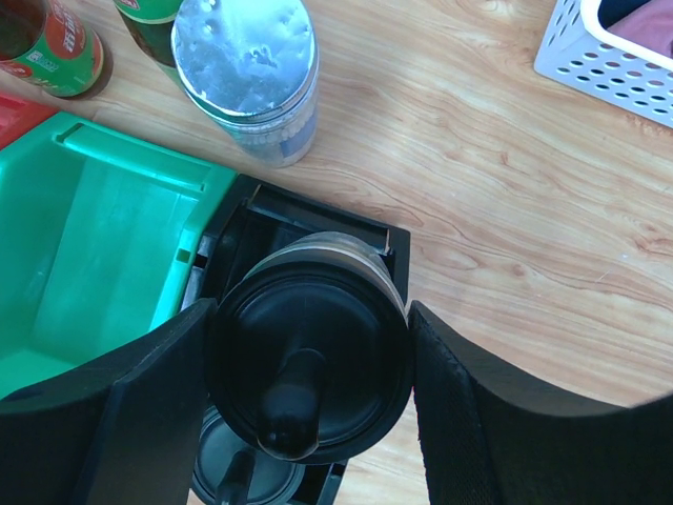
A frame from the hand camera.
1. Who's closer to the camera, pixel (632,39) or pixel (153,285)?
pixel (632,39)
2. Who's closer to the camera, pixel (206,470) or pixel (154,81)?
pixel (206,470)
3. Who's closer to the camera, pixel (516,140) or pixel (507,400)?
pixel (507,400)
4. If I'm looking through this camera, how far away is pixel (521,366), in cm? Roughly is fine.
35 centimeters
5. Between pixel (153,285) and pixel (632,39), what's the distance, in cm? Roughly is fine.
34 centimeters
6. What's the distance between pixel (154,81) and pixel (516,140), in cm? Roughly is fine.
26 centimeters
